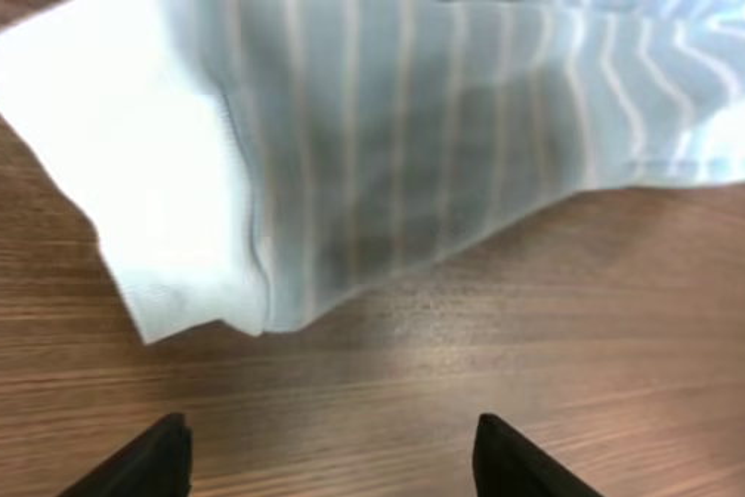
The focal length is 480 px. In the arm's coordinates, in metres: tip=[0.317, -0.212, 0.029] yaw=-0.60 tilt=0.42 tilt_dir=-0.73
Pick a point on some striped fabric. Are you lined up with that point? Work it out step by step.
Striped fabric: pixel (432, 116)
Spot straight below the gripper: (270, 323)
Offset right in the image ≈ 0.044 m
Offset up in the image ≈ 0.051 m
Image right, in the arm's axes = (cos(yaw), sin(yaw)) = (cos(-0.60), sin(-0.60)) = (0.825, -0.565)
Image up, in the arm's axes = (-sin(yaw), cos(yaw)) = (0.565, 0.825)
Move = offset right × image right + offset up × image up = 0.044 × (0.825, -0.565) + 0.051 × (0.565, 0.825) = (0.065, 0.017) m
New position = tip + move = (0.317, -0.212) + (0.065, 0.017) = (0.382, -0.195) m
Length of the move = √(0.065² + 0.017²) = 0.067 m
Lined up (within 0.02 m)? 0.067 ≥ 0.02, so no
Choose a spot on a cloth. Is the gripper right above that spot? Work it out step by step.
Cloth: pixel (291, 145)
Spot straight below the gripper: (270, 323)
Offset right in the image ≈ 0.007 m
Offset up in the image ≈ 0.047 m
Image right, in the arm's axes = (cos(yaw), sin(yaw)) = (cos(-0.60), sin(-0.60)) = (0.825, -0.565)
Image up, in the arm's axes = (-sin(yaw), cos(yaw)) = (0.565, 0.825)
Move = offset right × image right + offset up × image up = 0.007 × (0.825, -0.565) + 0.047 × (0.565, 0.825) = (0.032, 0.035) m
New position = tip + move = (0.317, -0.212) + (0.032, 0.035) = (0.349, -0.177) m
Length of the move = √(0.032² + 0.035²) = 0.047 m
Lined up (within 0.02 m)? 0.047 ≥ 0.02, so no
